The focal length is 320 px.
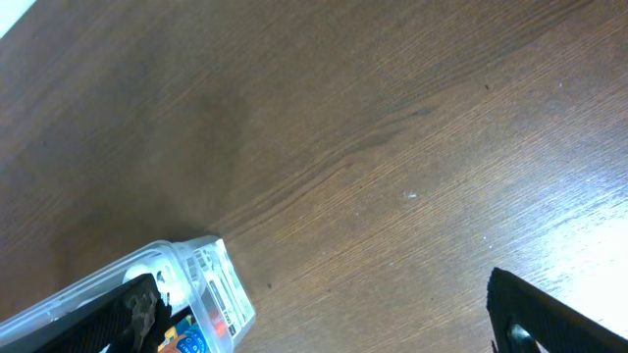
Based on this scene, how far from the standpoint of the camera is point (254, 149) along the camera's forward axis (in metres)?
0.36

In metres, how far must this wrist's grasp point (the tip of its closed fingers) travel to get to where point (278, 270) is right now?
0.27

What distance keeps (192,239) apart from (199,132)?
12.3 cm

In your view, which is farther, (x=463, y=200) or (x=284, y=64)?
(x=284, y=64)

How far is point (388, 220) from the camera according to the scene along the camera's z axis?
0.32 meters

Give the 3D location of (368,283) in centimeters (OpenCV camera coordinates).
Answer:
(5.9, 11.3, 33.0)

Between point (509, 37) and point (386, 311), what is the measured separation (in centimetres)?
29.1

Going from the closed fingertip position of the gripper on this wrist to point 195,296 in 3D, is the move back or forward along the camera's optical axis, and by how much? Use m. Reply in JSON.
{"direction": "forward", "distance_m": 0.174}

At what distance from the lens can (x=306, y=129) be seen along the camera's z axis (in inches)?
13.47

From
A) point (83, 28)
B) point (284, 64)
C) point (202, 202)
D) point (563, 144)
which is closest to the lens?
point (563, 144)

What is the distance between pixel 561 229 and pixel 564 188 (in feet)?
0.12

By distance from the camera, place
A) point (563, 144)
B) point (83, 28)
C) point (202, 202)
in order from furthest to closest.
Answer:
point (83, 28)
point (202, 202)
point (563, 144)

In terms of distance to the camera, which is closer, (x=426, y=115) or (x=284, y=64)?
(x=426, y=115)

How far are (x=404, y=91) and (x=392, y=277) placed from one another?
189 mm

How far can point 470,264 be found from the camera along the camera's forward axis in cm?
30.7

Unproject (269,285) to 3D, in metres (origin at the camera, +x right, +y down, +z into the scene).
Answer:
(-0.047, 0.124, 0.355)

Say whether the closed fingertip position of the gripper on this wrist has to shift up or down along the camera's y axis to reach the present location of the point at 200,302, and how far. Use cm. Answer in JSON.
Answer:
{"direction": "down", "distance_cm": 7.4}

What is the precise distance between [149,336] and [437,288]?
293 mm

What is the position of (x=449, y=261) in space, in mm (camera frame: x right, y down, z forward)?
(136, 84, 311)

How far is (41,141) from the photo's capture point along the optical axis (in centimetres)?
43.0

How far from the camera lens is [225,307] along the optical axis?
0.30 meters

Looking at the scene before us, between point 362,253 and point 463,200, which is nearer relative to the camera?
point 463,200

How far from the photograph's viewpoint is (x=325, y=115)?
33.7 centimetres

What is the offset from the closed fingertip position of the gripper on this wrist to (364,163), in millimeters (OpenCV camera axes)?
(55, -47, 234)

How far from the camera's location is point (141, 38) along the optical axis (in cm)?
38.9

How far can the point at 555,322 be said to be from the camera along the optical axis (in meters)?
0.07

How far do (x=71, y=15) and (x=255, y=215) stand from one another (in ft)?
1.19
